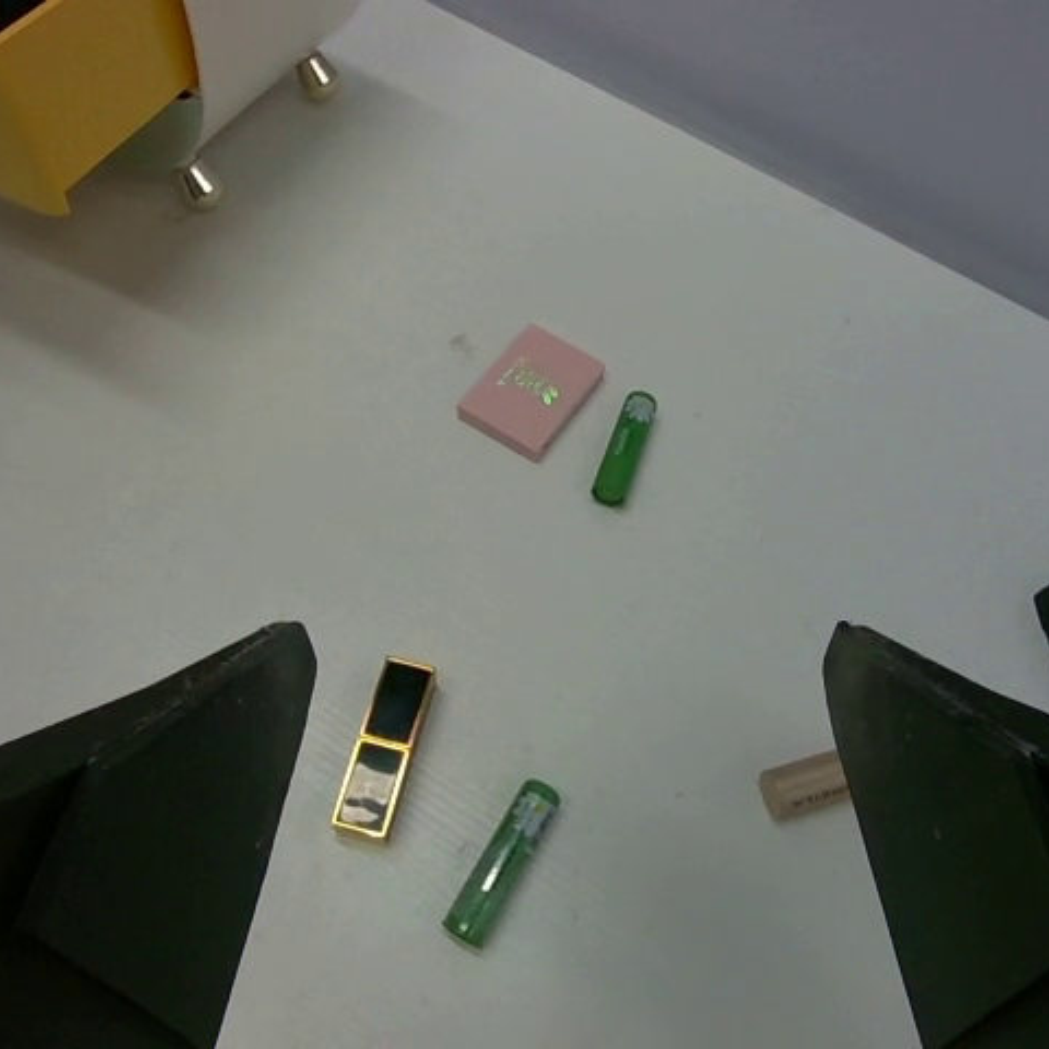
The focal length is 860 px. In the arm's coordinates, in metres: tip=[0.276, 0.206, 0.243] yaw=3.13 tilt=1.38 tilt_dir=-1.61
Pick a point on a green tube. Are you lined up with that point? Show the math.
Green tube: at (501, 864)
Going straight down, the gripper lands at: (501, 855)
Error right in the picture ≈ 0.000 m
Error up in the picture ≈ -0.003 m
Picture right, in the arm's axes = (cos(yaw), sin(yaw)) = (cos(3.13), sin(3.13)) = (-1.000, 0.012)
Picture up, in the arm's axes = (-sin(yaw), cos(yaw)) = (-0.012, -1.000)
Move = error right × picture right + error up × picture up = 0.000 × (-1.000, 0.012) + (-0.003) × (-0.012, -1.000) = (0.000, 0.003) m
Goal = tip + move = (0.276, 0.206) + (0.000, 0.003) = (0.276, 0.209) m
Distance to move = √(0.000² + 0.003²) = 0.003 m
Lined up (within 0.02 m)? 0.003 < 0.02, so yes
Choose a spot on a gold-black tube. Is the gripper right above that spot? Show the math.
Gold-black tube: at (383, 748)
Going straight down, the gripper lands at: (501, 855)
Error right in the picture ≈ -0.051 m
Error up in the picture ≈ 0.040 m
Picture right, in the arm's axes = (cos(yaw), sin(yaw)) = (cos(3.13), sin(3.13)) = (-1.000, 0.012)
Picture up, in the arm's axes = (-sin(yaw), cos(yaw)) = (-0.012, -1.000)
Move = error right × picture right + error up × picture up = -0.051 × (-1.000, 0.012) + 0.040 × (-0.012, -1.000) = (0.051, -0.041) m
Goal = tip + move = (0.276, 0.206) + (0.051, -0.041) = (0.327, 0.165) m
Distance to move = √(0.051² + (-0.041)²) = 0.065 m
Lined up (within 0.02 m)? 0.065 ≥ 0.02, so no
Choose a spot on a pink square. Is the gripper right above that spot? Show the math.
Pink square: at (529, 394)
Going straight down, the gripper lands at: (501, 855)
Error right in the picture ≈ 0.006 m
Error up in the picture ≈ 0.239 m
Picture right, in the arm's axes = (cos(yaw), sin(yaw)) = (cos(3.13), sin(3.13)) = (-1.000, 0.012)
Picture up, in the arm's axes = (-sin(yaw), cos(yaw)) = (-0.012, -1.000)
Move = error right × picture right + error up × picture up = 0.006 × (-1.000, 0.012) + 0.239 × (-0.012, -1.000) = (-0.009, -0.239) m
Goal = tip + move = (0.276, 0.206) + (-0.009, -0.239) = (0.267, -0.033) m
Distance to move = √((-0.009)² + (-0.239)²) = 0.239 m
Lined up (within 0.02 m)? 0.239 ≥ 0.02, so no
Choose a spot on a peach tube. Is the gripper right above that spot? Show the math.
Peach tube: at (807, 785)
Going straight down, the gripper lands at: (501, 855)
Error right in the picture ≈ 0.135 m
Error up in the picture ≈ 0.033 m
Picture right, in the arm's axes = (cos(yaw), sin(yaw)) = (cos(3.13), sin(3.13)) = (-1.000, 0.012)
Picture up, in the arm's axes = (-sin(yaw), cos(yaw)) = (-0.012, -1.000)
Move = error right × picture right + error up × picture up = 0.135 × (-1.000, 0.012) + 0.033 × (-0.012, -1.000) = (-0.135, -0.031) m
Goal = tip + move = (0.276, 0.206) + (-0.135, -0.031) = (0.141, 0.175) m
Distance to move = √((-0.135)² + (-0.031)²) = 0.139 m
Lined up (within 0.02 m)? 0.139 ≥ 0.02, so no
